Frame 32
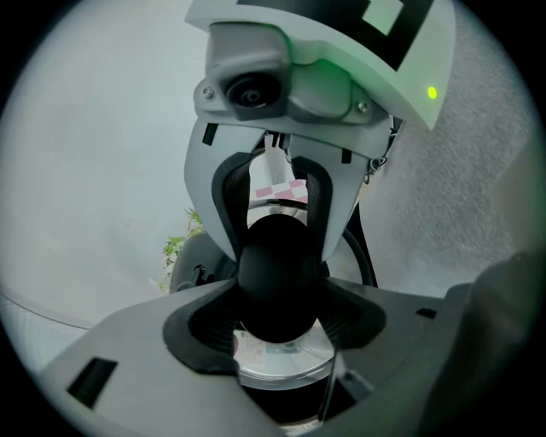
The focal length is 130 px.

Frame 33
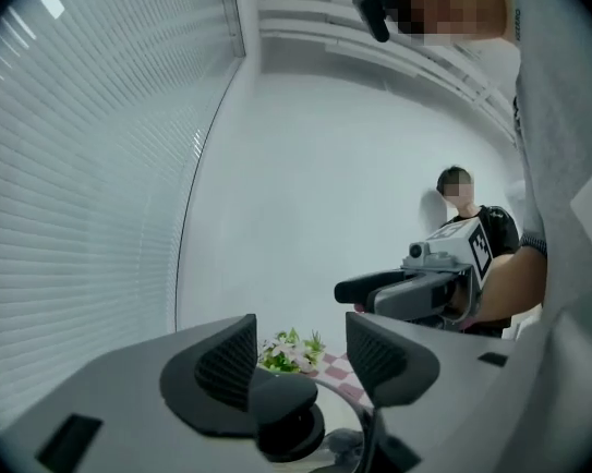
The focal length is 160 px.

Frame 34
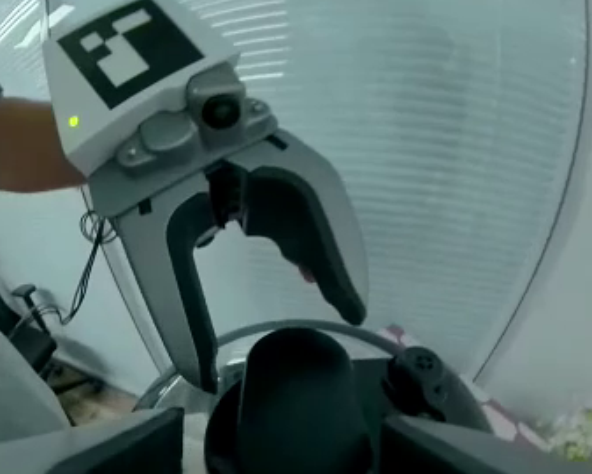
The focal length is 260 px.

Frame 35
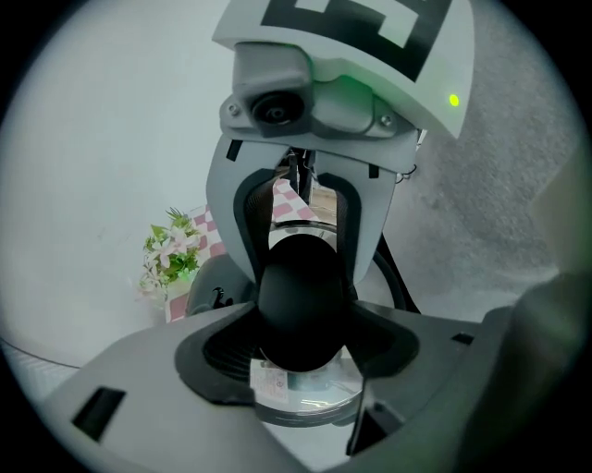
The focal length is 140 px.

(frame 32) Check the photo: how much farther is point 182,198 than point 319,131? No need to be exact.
20 inches

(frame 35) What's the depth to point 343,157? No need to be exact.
3 inches

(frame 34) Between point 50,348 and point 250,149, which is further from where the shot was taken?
Point 50,348

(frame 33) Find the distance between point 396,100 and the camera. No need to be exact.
39 inches

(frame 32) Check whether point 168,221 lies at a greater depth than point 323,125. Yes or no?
Yes

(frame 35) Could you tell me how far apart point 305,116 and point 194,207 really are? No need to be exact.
29 inches

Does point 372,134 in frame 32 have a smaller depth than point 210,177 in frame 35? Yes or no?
Yes

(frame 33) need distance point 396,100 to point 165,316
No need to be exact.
78 inches

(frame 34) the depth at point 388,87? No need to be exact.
16 inches

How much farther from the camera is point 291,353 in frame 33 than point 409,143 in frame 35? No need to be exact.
14 inches

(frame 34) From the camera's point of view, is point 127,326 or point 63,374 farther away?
Point 63,374

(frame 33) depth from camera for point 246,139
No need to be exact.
35 inches

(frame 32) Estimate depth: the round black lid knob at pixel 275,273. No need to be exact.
3 inches

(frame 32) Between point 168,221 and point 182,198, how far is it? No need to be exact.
5 inches

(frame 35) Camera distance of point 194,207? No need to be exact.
23 inches

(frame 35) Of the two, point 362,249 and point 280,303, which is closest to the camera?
Point 280,303

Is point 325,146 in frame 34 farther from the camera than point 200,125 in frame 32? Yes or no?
Yes

